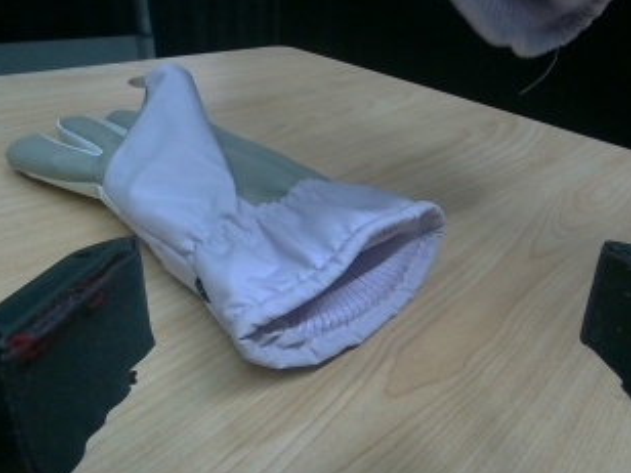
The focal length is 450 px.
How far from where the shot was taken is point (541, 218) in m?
0.276

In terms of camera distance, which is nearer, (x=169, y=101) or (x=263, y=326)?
(x=263, y=326)

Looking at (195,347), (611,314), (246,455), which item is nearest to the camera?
(611,314)

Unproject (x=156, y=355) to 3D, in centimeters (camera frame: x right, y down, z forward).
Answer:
(-5.8, 4.4, 16.3)

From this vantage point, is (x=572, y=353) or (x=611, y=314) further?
(x=572, y=353)

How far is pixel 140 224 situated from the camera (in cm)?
19.4

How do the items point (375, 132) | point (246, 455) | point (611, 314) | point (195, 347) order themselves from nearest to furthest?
point (611, 314), point (246, 455), point (195, 347), point (375, 132)

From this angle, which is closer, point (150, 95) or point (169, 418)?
point (169, 418)

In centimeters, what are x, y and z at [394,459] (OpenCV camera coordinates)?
(2.4, 6.9, 13.6)

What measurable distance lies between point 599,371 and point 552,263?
2.97 inches

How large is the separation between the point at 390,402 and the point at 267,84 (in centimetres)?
39.1

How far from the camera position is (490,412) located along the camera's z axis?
15.3cm

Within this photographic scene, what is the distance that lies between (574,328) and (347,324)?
104mm

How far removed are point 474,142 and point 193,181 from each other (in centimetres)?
26.2

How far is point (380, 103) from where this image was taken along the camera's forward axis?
444 millimetres

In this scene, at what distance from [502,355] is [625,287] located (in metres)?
0.106

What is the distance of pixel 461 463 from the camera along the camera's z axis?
0.448ft

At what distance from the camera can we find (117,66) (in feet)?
1.614

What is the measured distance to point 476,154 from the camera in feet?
1.153

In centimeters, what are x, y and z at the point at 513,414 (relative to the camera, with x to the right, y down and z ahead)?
(6.9, 6.3, 15.3)

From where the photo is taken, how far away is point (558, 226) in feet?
0.877

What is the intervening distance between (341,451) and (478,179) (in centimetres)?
23.5

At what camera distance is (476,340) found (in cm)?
18.2
